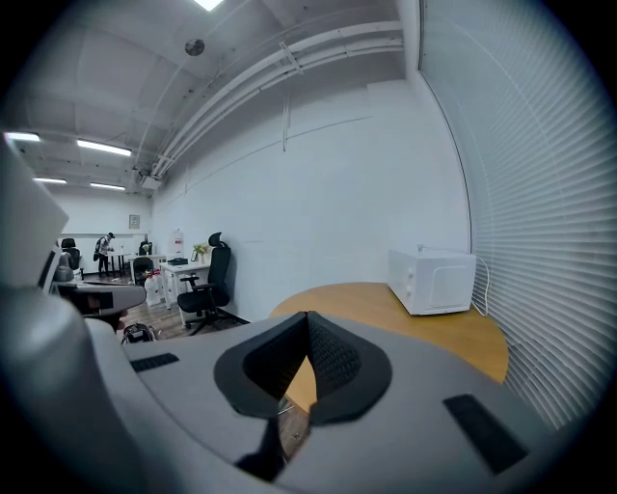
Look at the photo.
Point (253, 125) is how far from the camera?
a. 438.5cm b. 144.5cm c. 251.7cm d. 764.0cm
b
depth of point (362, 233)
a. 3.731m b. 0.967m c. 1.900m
b
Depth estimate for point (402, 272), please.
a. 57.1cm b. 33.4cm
a
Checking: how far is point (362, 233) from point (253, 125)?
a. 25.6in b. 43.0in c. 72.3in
c
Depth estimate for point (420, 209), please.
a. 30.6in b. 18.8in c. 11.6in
a
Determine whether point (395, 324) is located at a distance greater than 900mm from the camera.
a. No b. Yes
a
